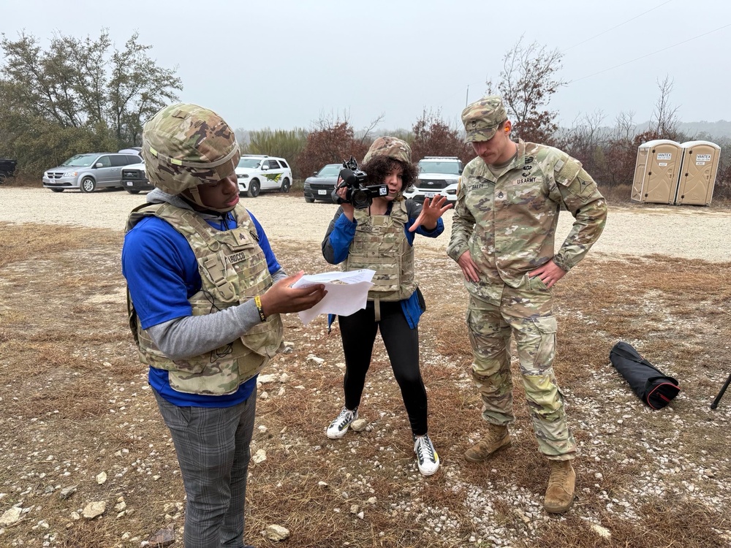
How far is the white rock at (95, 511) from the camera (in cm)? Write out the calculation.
Opposite edges: (82, 510), (105, 510)
Real size ≈ 11.8 cm
Size in pixels = 105 − 82 = 23 px
Focal length ≈ 480 px
Depth = focal length × real size ÷ size in pixels = 480 × 11.8 ÷ 23 = 246.3 cm
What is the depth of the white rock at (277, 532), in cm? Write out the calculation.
Opposite edges: (265, 532), (289, 532)
Real size ≈ 11.8 cm
Size in pixels = 289 − 265 = 24 px
Depth = focal length × real size ÷ size in pixels = 480 × 11.8 ÷ 24 = 236.0 cm
